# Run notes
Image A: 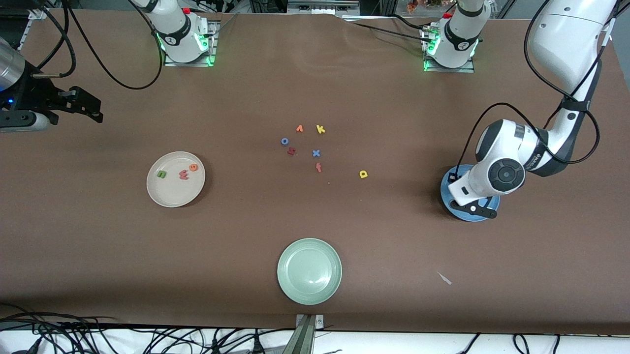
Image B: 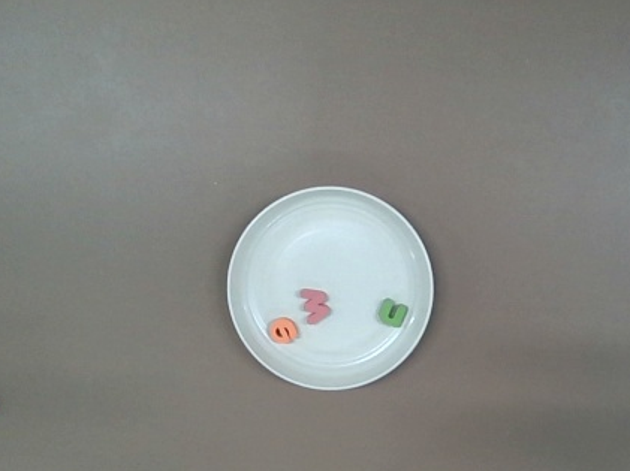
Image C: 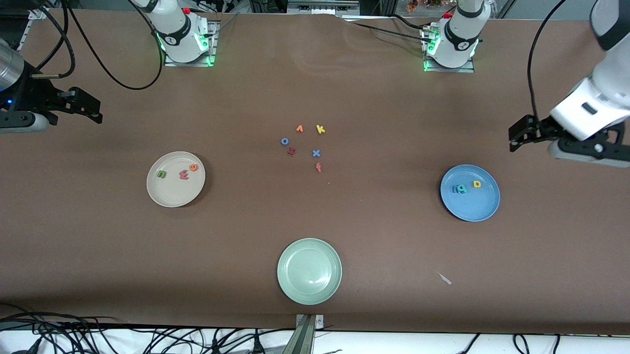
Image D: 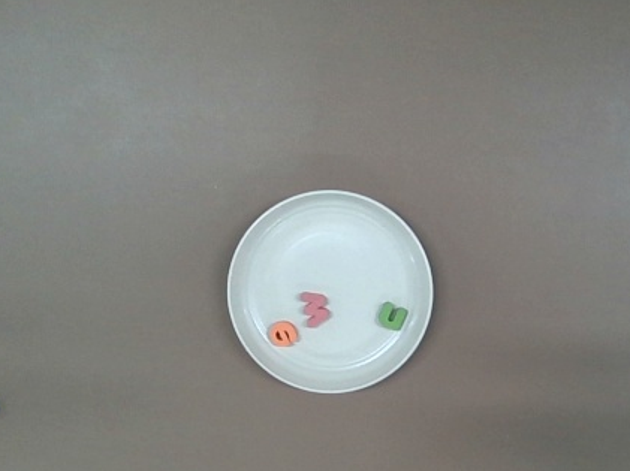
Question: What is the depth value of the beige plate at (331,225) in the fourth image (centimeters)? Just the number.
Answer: 56.5

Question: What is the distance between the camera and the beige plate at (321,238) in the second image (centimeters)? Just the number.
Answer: 56.8

